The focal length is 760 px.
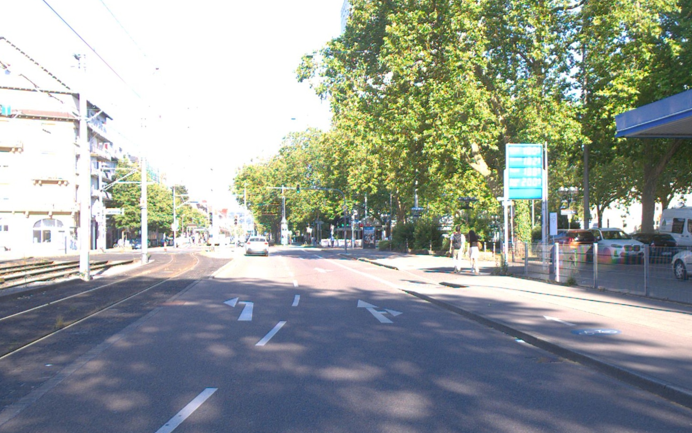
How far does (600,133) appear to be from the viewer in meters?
41.9

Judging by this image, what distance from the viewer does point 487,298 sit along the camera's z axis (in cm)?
1638

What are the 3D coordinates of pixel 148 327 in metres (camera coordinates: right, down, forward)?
(-3.01, 1.61, 11.60)

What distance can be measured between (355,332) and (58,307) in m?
6.42

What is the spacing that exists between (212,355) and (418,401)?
3260mm

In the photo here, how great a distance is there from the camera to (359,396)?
23.0 feet

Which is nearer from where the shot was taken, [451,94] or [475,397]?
[475,397]

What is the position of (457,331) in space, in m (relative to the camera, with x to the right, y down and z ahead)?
(1.77, 1.74, 11.91)

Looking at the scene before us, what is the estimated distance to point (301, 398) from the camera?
22.5 ft

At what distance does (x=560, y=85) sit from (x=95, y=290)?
37.3 m

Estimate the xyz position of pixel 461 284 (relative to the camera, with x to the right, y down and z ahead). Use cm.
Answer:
(307, 173, 1996)

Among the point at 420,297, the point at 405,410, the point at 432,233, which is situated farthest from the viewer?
the point at 432,233

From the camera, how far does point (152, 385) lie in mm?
7321

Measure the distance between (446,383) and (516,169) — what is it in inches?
775

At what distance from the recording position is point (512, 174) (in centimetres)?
2637

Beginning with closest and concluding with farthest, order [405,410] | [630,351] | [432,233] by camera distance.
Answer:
1. [405,410]
2. [630,351]
3. [432,233]

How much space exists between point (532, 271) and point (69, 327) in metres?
16.4

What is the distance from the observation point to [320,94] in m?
41.6

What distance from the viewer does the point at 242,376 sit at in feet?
26.1

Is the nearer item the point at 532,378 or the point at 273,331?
the point at 532,378

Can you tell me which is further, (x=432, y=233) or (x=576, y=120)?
(x=432, y=233)

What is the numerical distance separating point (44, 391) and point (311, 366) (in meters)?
2.86

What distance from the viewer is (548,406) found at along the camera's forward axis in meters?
6.75
